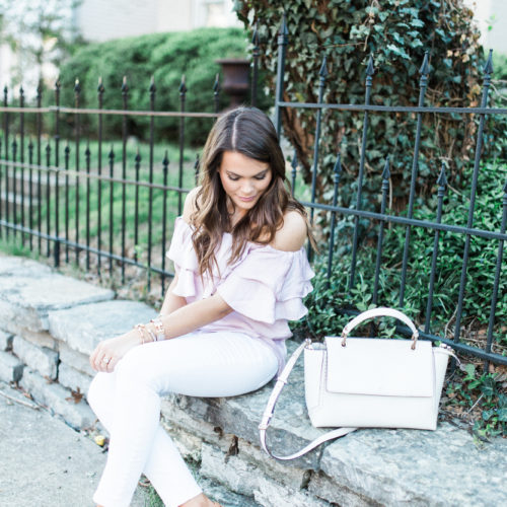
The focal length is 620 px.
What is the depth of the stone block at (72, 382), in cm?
326.8
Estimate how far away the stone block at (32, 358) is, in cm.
347.5
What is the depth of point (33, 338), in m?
3.480
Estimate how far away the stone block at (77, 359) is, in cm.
324.2
